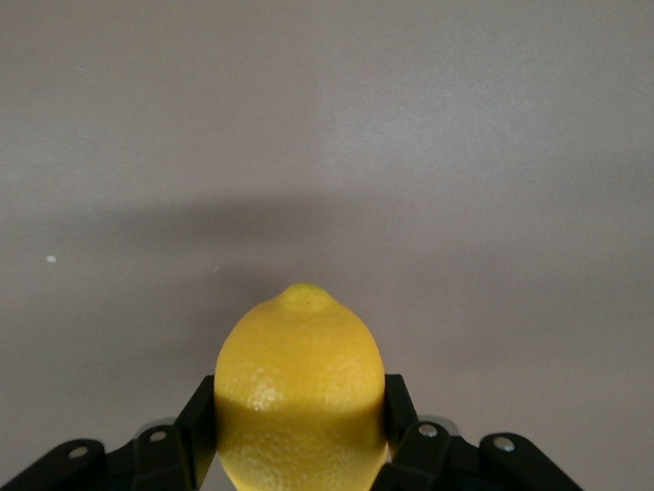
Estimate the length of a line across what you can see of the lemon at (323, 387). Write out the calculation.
True size ≈ 5.8 cm
Edges: (215, 387), (383, 387)
Size in the image = 383 - 215 = 168 px
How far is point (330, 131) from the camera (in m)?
0.256
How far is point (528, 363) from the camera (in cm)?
28.3
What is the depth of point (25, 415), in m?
0.301
